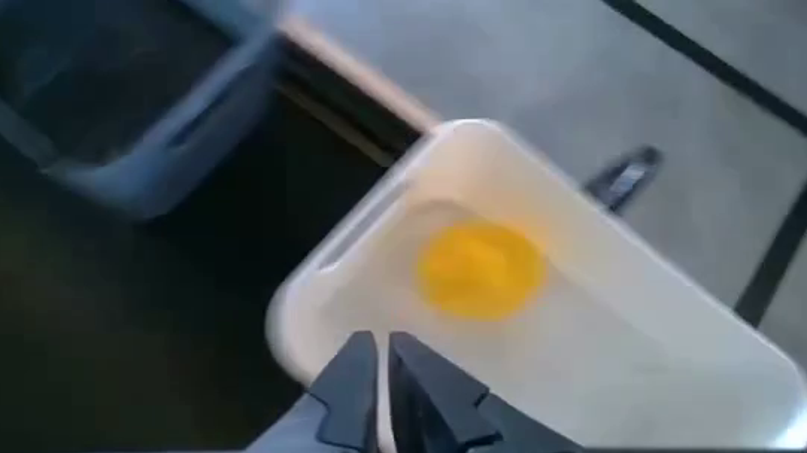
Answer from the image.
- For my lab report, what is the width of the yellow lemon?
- I'd put it at 6.3 cm.
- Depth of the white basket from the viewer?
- Around 22.1 cm.
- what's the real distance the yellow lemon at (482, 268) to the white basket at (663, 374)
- 9.5 cm
